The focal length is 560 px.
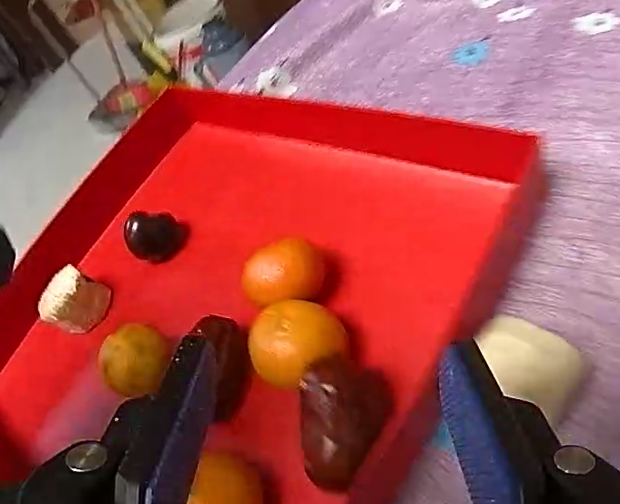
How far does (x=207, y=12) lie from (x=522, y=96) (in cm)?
168.8

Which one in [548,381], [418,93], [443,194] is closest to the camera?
[548,381]

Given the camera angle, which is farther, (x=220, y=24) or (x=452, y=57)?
(x=220, y=24)

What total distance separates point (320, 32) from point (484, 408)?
337 mm

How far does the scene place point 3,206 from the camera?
7.755 ft

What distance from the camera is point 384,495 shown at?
0.164 meters

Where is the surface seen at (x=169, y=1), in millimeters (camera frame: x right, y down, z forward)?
(-555, -965, 1977)

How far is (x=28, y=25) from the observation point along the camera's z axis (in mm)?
3116

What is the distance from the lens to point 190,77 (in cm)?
188.3

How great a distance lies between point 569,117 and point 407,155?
0.265ft

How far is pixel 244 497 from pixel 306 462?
2.5 cm

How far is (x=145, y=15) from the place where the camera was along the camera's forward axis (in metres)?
1.993

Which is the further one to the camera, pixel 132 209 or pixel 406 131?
pixel 132 209

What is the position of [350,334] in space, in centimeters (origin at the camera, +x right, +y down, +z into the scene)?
(1.6, 3.2, 21.9)

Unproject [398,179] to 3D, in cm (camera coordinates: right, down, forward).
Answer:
(4.1, -3.4, 25.6)

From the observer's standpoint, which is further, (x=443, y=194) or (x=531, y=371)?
(x=443, y=194)

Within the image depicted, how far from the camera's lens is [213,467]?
17.7 cm

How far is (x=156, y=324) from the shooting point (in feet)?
0.866

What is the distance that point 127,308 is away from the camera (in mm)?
278

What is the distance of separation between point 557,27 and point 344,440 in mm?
255

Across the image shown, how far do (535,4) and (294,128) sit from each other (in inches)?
6.78

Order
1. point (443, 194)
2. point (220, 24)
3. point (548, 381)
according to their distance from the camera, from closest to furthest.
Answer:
point (548, 381), point (443, 194), point (220, 24)

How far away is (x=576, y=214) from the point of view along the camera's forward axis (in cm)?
20.9
